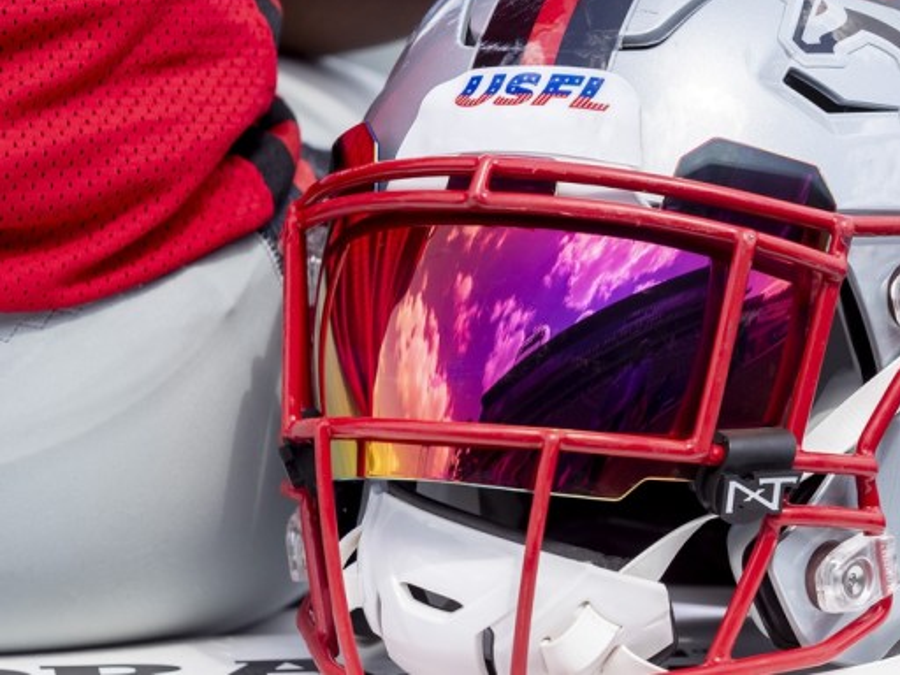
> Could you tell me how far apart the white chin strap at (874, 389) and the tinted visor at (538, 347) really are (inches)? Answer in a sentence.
The 3D distance between the white chin strap at (874, 389) and the tinted visor at (538, 347) comes to 5.2 inches.
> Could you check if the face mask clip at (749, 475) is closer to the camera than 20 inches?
no
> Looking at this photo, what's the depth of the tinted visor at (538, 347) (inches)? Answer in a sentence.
The tinted visor at (538, 347) is at a depth of 43.9 inches.
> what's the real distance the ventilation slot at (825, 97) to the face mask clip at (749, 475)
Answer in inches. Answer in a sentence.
The ventilation slot at (825, 97) and the face mask clip at (749, 475) are 6.1 inches apart.
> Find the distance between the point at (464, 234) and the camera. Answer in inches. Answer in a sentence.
The point at (464, 234) has a depth from the camera of 44.8 inches.
